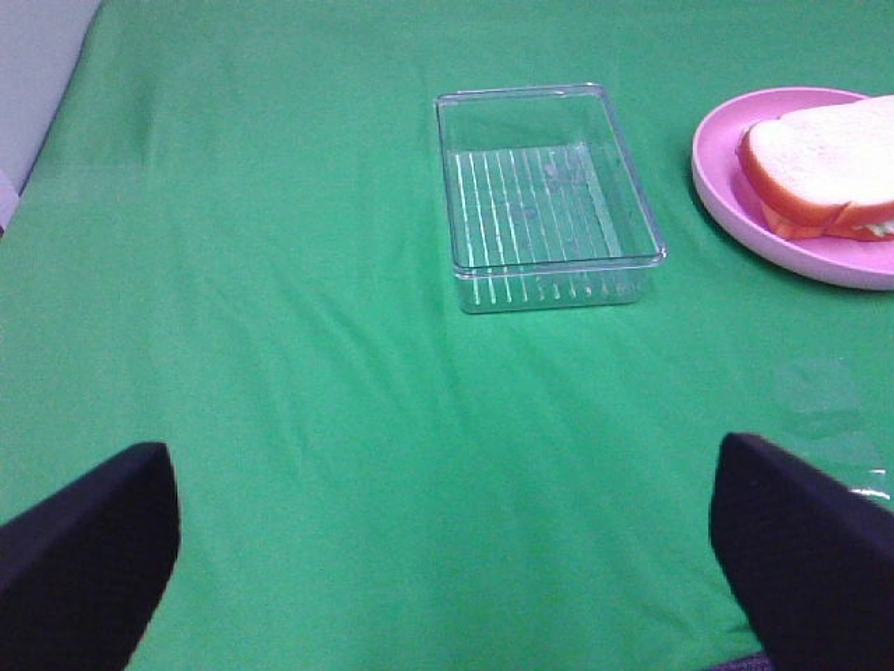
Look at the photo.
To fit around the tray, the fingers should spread 14.1 cm.
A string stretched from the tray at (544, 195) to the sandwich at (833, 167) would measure 20.3 cm.
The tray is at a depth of 53.5 cm.
